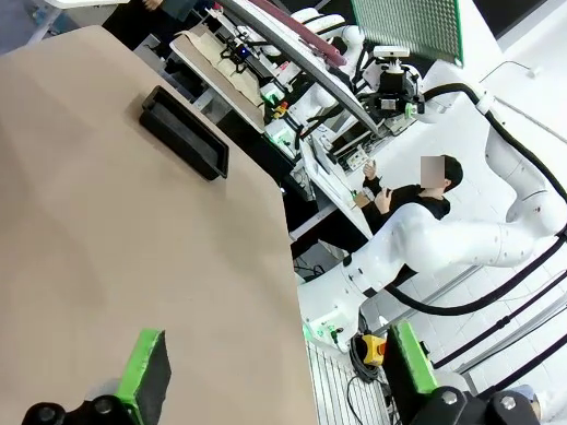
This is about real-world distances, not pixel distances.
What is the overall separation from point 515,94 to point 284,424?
446.7cm

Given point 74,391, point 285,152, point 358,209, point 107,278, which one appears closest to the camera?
point 74,391

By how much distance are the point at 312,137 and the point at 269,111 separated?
0.546m

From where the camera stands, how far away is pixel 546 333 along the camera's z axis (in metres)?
2.204

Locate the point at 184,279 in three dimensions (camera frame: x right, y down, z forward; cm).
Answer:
(-11.5, 7.7, 44.5)

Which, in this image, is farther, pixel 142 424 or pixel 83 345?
pixel 83 345

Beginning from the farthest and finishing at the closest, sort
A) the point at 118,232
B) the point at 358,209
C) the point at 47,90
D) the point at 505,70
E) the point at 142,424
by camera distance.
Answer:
1. the point at 505,70
2. the point at 358,209
3. the point at 47,90
4. the point at 118,232
5. the point at 142,424

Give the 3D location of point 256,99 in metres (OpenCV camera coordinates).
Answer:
(-0.151, -0.626, 2.142)

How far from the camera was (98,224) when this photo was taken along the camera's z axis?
1.266 ft

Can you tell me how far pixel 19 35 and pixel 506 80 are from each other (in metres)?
4.674

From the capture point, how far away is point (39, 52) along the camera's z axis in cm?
47.9

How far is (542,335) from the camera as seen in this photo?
222.1 centimetres

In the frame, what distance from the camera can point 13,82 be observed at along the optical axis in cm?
39.3

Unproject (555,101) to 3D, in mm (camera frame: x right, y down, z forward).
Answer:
(2735, -1141, 3220)

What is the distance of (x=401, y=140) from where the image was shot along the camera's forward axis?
4766 millimetres

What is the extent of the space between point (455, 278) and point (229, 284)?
2.820 meters

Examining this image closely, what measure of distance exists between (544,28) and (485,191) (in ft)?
8.406

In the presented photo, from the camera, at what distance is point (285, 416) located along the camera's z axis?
41.6cm

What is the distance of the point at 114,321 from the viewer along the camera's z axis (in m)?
0.320

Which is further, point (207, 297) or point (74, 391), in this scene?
point (207, 297)

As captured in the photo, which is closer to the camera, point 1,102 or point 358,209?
point 1,102

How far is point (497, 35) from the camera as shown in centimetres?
417.8

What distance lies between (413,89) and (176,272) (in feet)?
2.192
